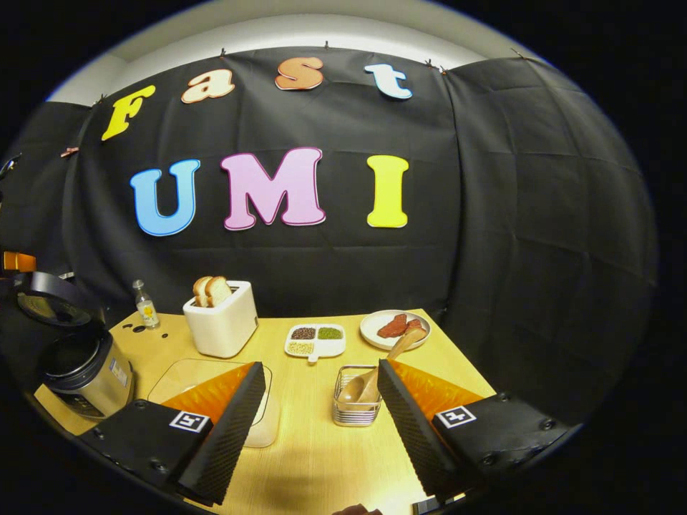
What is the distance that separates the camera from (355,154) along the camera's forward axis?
772 mm

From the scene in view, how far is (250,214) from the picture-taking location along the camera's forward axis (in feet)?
2.372

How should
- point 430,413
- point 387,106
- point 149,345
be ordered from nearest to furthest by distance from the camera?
point 430,413 < point 149,345 < point 387,106

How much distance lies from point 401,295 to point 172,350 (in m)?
0.854

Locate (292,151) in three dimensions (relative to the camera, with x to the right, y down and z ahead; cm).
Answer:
(-17.0, -42.5, 71.3)

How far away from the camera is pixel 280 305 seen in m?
0.803

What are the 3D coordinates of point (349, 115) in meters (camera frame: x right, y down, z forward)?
(0.042, -0.634, 0.739)

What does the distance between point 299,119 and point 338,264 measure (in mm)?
643

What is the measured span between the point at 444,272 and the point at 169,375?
3.371 feet

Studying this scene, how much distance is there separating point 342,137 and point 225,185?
47.3 centimetres

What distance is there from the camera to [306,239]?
78.4cm

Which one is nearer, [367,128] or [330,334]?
[330,334]

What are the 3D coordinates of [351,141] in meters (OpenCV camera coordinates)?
(0.042, -0.493, 0.760)

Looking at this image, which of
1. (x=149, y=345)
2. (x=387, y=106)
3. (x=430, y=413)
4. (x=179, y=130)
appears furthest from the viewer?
(x=387, y=106)

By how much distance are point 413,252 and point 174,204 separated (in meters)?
0.949

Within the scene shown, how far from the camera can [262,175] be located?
706 mm

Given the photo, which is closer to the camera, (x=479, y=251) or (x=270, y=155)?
(x=270, y=155)

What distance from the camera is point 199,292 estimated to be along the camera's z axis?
460 millimetres

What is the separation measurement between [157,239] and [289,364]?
70.6 centimetres

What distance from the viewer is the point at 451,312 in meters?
0.975

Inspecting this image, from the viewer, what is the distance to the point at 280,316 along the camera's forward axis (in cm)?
81.1

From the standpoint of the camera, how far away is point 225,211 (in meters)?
0.701
